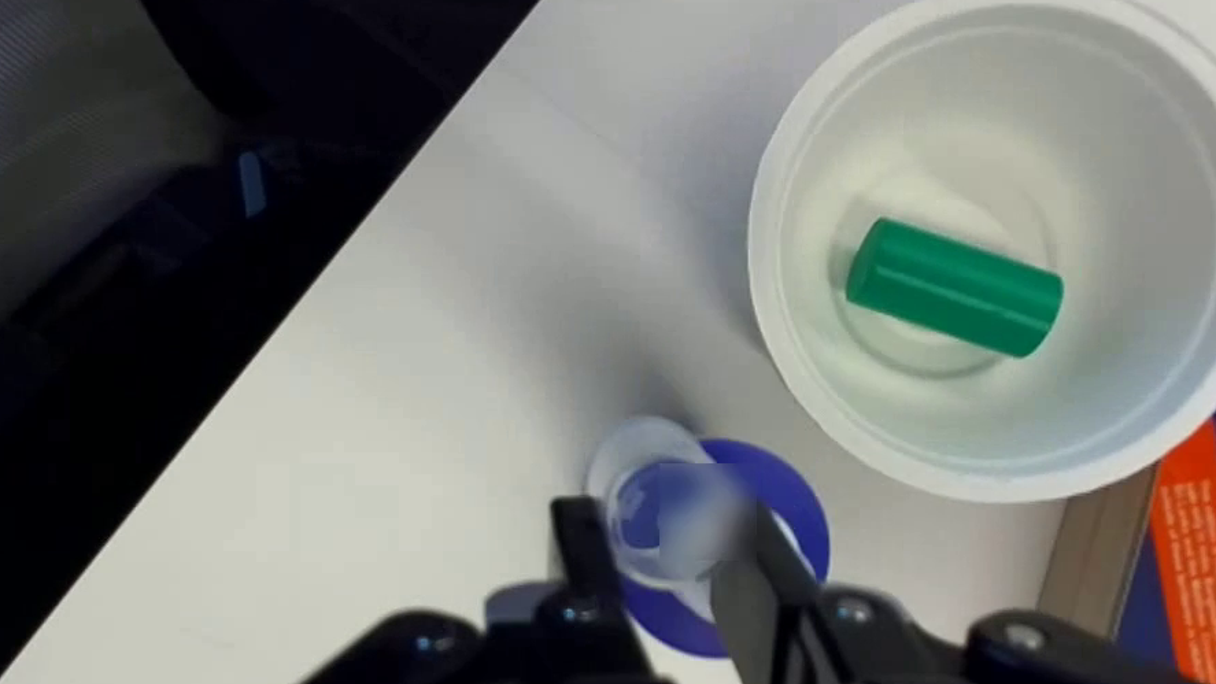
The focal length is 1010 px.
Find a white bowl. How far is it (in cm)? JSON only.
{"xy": [1164, 163], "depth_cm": 32.4}
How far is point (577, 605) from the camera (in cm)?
12.7
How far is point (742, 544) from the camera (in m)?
0.153
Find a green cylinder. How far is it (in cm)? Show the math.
Position in the image: (954, 289)
Edges: (855, 255), (1055, 323)
Size in pixels = √((1055 - 855)² + (323 - 255)²) = 211 px
Real size ≈ 6.7 cm
Distance from the camera = focal length × real size / size in pixels = 1010 × 6.7 / 211 = 32.1 cm
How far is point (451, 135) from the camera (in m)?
0.370
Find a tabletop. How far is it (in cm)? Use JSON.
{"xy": [357, 439], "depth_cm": 37.7}
